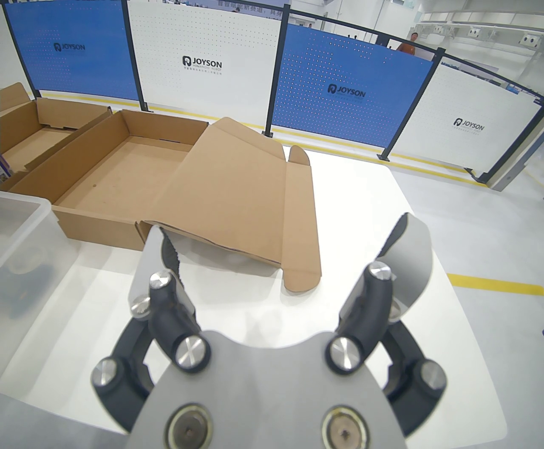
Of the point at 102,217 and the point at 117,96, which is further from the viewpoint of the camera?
the point at 117,96

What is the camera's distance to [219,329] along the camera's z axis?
24.4 centimetres

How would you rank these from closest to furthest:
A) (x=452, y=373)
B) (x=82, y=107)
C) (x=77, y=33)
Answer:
1. (x=452, y=373)
2. (x=82, y=107)
3. (x=77, y=33)

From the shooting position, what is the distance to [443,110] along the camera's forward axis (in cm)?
201.6

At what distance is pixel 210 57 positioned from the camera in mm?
1955

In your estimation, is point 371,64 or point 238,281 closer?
point 238,281

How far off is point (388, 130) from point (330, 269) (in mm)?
2502

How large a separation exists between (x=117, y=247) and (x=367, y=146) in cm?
274.4

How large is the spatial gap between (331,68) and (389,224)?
2090mm

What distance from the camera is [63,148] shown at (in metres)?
0.33

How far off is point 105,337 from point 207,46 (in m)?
2.47

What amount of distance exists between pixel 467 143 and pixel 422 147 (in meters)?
0.49

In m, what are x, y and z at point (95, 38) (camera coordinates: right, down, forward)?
(-1.806, -1.787, 1.845)

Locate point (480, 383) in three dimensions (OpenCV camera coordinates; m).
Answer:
(0.275, 0.224, 0.235)

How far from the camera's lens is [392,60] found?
1795mm

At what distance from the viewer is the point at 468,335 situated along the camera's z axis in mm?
279

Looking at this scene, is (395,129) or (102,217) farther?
(395,129)

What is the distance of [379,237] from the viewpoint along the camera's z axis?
1.282 ft

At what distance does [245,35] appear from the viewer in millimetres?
1813

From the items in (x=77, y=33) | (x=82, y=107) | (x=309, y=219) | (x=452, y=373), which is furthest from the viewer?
(x=77, y=33)

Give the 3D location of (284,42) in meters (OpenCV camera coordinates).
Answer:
(0.113, -1.584, 1.819)

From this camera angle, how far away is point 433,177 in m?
2.19

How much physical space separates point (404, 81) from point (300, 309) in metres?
2.49
